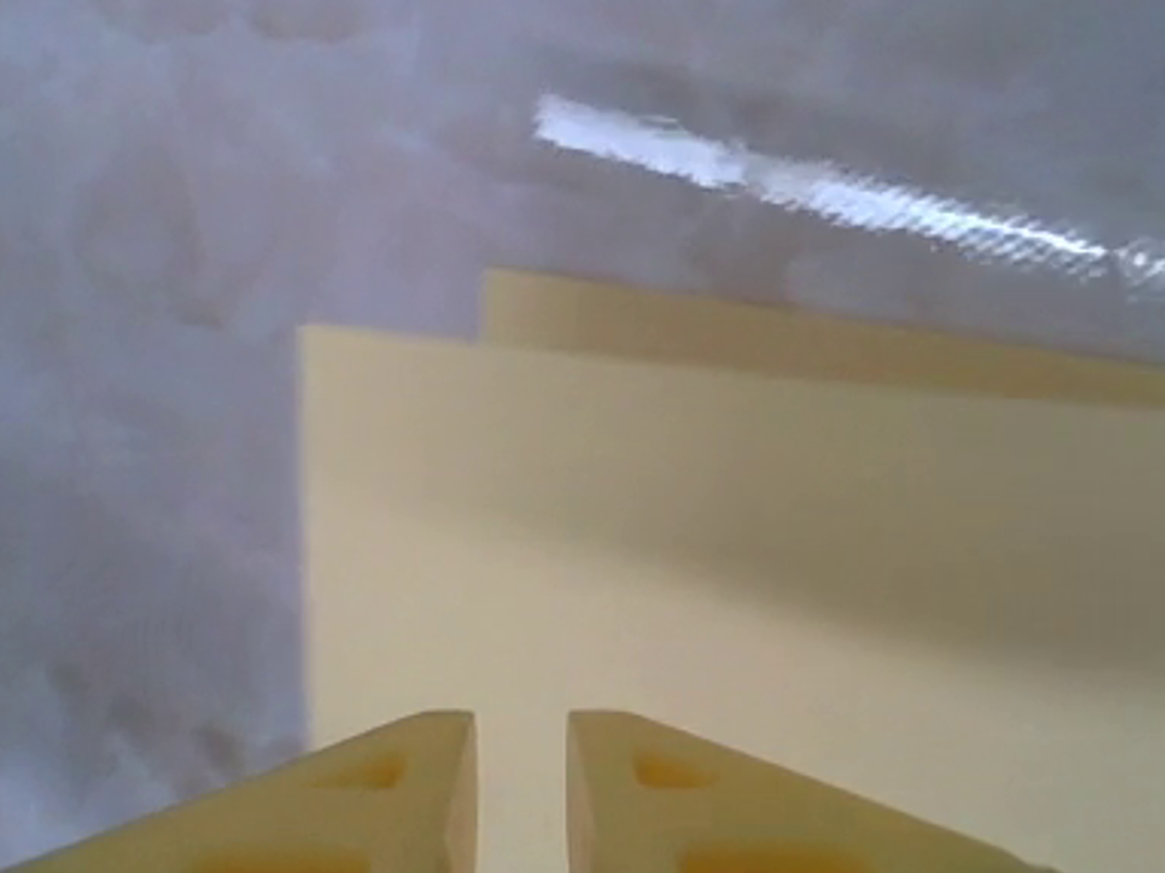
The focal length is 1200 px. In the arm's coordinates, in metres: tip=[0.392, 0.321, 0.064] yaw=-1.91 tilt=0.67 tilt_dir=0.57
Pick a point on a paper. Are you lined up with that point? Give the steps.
Paper: pixel (518, 740)
Spot straight below the gripper: (762, 600)
Offset right in the picture ≈ -0.035 m
Offset up in the picture ≈ -0.024 m
Picture right, in the arm's axes = (cos(yaw), sin(yaw)) = (cos(-1.91), sin(-1.91)) = (-0.333, -0.943)
Picture up, in the arm's axes = (-sin(yaw), cos(yaw)) = (0.943, -0.333)
Move = offset right * picture right + offset up * picture up = -0.035 * (-0.333, -0.943) + (-0.024) * (0.943, -0.333) = (-0.011, 0.041) m
Goal = tip + move = (0.392, 0.321) + (-0.011, 0.041) = (0.381, 0.362) m
Distance to move = sqrt((-0.011)^2 + 0.041^2) = 0.042 m
Lined up (within 0.02 m)? 0.042 >= 0.02, so no
